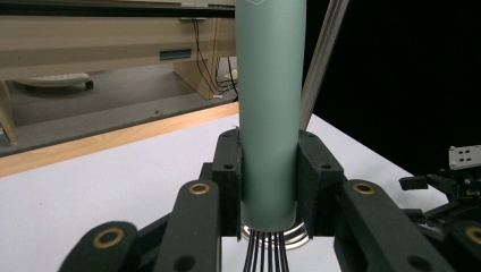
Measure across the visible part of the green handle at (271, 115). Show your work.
Actual span ≈ 2.1 cm
Edges: (239, 115), (298, 115)
Span in pixels = 298 − 239 = 59 px
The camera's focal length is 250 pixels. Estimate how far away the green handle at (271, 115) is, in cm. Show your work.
Distance from the camera = focal length × actual span / span in pixels = 250 × 2.1 / 59 = 8.9 cm
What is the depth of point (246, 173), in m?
0.09
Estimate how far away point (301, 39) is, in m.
0.08
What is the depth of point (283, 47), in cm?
8.0
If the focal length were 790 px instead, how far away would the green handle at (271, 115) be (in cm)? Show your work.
Distance from the camera = focal length × actual span / span in pixels = 790 × 2.1 / 59 = 28.1 cm
